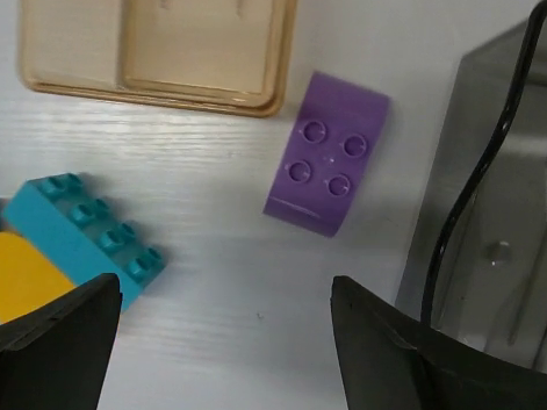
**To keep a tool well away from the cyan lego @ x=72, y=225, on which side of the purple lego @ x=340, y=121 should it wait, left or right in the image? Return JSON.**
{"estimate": "right"}

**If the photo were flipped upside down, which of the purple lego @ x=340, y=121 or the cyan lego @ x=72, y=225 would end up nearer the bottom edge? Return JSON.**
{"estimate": "the purple lego"}

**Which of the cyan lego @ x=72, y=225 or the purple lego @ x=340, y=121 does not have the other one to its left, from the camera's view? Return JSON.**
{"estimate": "the cyan lego"}

